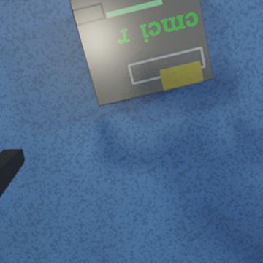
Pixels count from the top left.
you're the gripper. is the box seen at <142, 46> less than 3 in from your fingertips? No.
